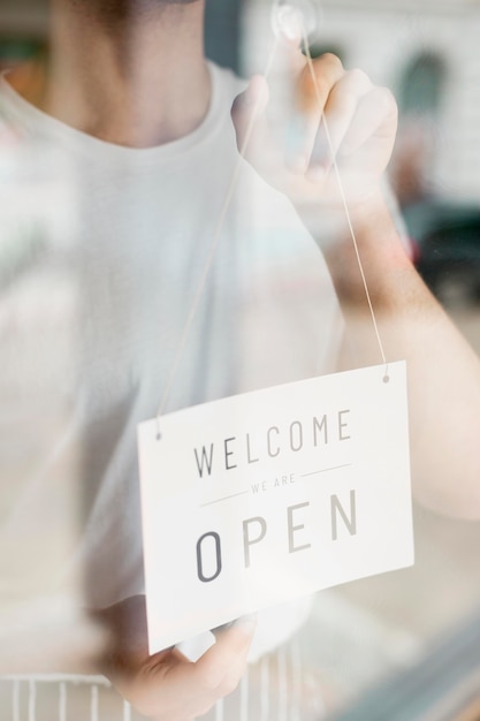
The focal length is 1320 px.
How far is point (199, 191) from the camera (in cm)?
87.8
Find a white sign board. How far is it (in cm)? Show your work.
Location: (272, 496)
Edges: (145, 572), (405, 416)
Apparent size = √((405 - 145)² + (572 - 416)²) = 303 px
Physical size ≈ 21.1 cm
Distance = focal length × physical size / apparent size = 1320 × 21.1 / 303 = 91.9 cm
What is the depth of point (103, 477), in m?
0.863
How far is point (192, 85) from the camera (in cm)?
85.9
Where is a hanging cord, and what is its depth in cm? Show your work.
Location: (222, 221)
Edges: (160, 435), (305, 35)
Apparent size = √((305 - 160)² + (435 - 35)²) = 425 px
Physical size ≈ 28.8 cm
Distance = focal length × physical size / apparent size = 1320 × 28.8 / 425 = 89.4 cm
